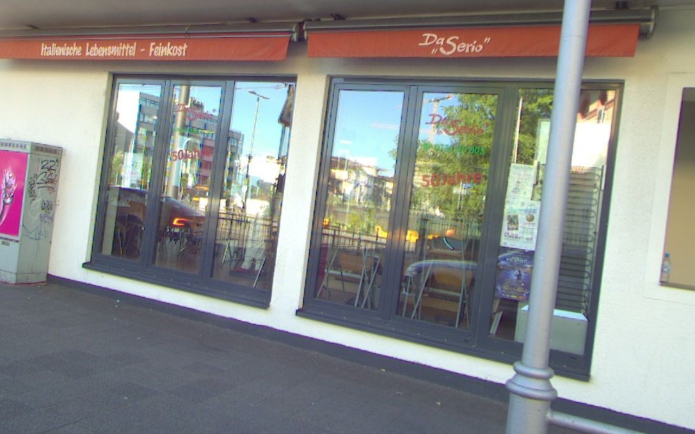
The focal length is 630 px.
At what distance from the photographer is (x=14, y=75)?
27.0 feet

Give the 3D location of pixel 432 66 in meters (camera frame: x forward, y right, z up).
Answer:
(6.03, 0.77, 1.35)

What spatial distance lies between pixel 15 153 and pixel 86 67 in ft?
4.50

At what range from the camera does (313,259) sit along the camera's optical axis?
6.48m

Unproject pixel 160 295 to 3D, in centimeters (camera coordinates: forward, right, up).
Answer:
(710, -216, -88)

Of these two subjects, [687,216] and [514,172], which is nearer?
[514,172]

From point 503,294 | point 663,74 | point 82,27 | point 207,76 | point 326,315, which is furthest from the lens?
point 82,27

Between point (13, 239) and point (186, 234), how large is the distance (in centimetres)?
375

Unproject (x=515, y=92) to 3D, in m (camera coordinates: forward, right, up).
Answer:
(5.84, 1.47, 1.07)

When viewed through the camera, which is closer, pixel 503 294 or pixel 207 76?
pixel 503 294

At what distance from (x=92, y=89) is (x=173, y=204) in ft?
9.57

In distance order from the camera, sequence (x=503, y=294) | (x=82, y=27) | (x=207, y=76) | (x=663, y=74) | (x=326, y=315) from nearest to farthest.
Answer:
(x=663, y=74) < (x=503, y=294) < (x=326, y=315) < (x=207, y=76) < (x=82, y=27)

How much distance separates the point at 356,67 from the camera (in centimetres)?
629

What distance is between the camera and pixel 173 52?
22.0ft

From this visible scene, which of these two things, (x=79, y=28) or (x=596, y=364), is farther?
(x=79, y=28)

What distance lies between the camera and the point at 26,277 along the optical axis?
747 cm

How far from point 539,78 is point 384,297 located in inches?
109

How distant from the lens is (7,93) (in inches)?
325

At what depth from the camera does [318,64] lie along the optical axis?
254 inches

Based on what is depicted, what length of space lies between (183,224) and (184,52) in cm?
478

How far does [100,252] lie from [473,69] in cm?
487

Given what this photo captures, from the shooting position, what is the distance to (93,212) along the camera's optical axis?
7.59 m

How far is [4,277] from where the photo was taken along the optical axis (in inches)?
292
